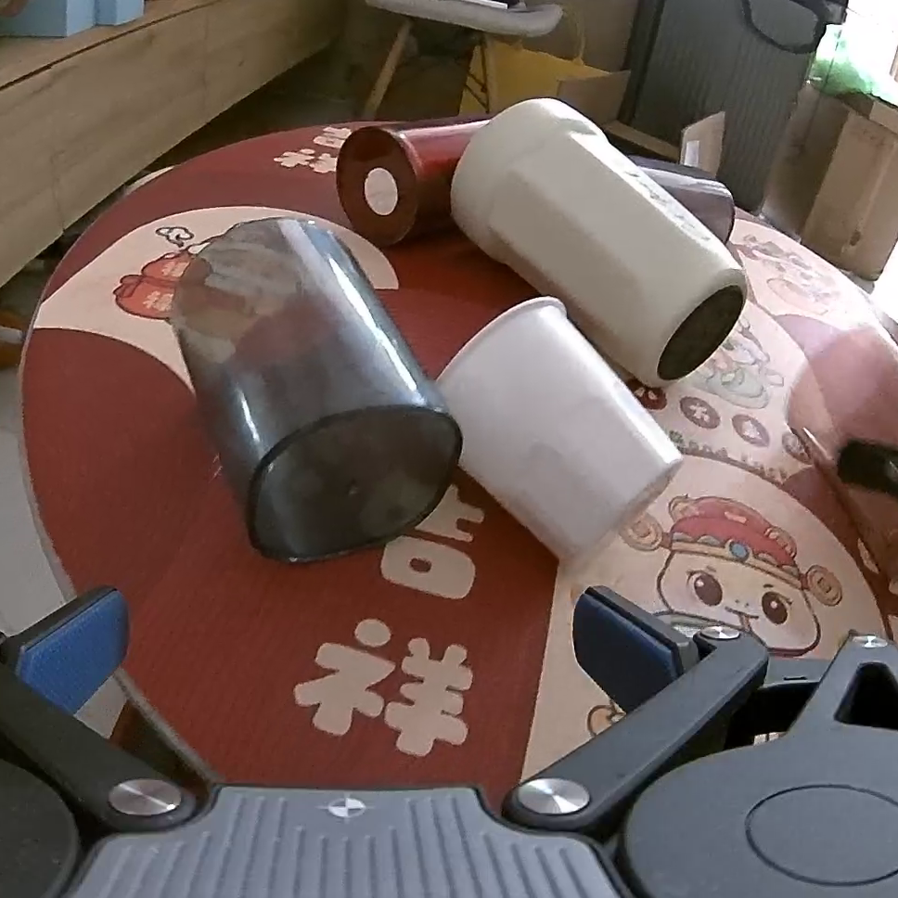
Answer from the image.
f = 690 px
Operator: Suppose you list the objects from nearest to farthest relative to the camera. Is the red bottle at (396, 180) listed earlier than the dark gray cup at (314, 404)?
Robot: No
Operator: If the image were displayed upside down on a monitor, which of the white cup at (555, 431) or the red bottle at (396, 180) would a viewer see further down the screen?
Robot: The red bottle
Operator: Does a push to the right in the image carry the dark gray cup at (314, 404) toward or away from the white cup at (555, 431)?
Robot: Toward
Operator: Calling sorted(objects, key=lambda o: o.y) on pixel coordinates with y pointing down, which is last, the red bottle at (396, 180) or the white cup at (555, 431)?
Robot: The white cup
